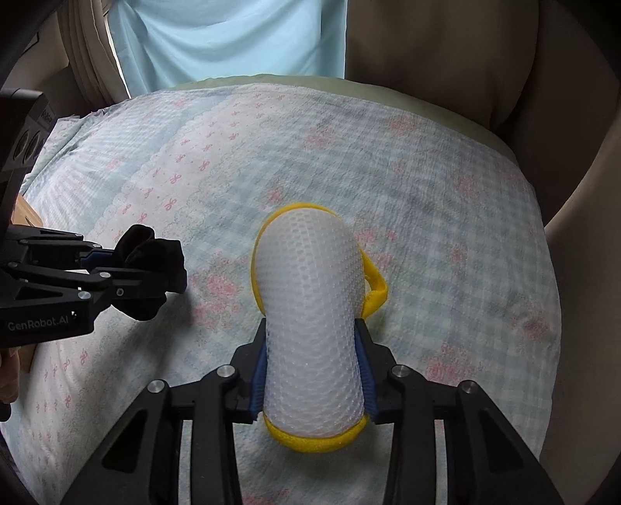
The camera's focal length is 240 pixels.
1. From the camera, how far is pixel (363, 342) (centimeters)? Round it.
Around 9 cm
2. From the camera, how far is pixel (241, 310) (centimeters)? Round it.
Around 16 cm
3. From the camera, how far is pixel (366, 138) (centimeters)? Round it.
Around 25 cm
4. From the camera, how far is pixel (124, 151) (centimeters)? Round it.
Around 30 cm
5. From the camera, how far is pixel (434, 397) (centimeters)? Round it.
Around 7 cm
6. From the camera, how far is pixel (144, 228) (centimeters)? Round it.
Around 13 cm
